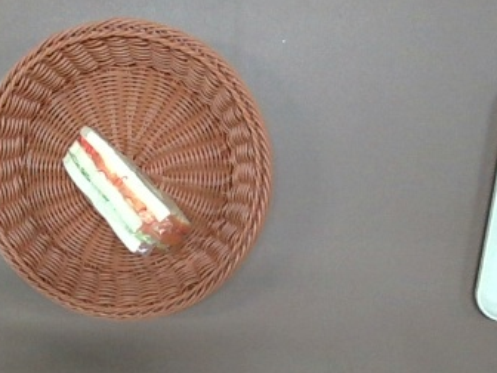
Looking at the sandwich, how wide is it?
roughly 2.1 in
Looking at the basket, how wide is it?
roughly 11.5 in
Compare the basket with the sandwich: which one is closer to the camera?
the sandwich
Please report the distance between the lens and the counter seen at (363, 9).
roughly 22.9 in
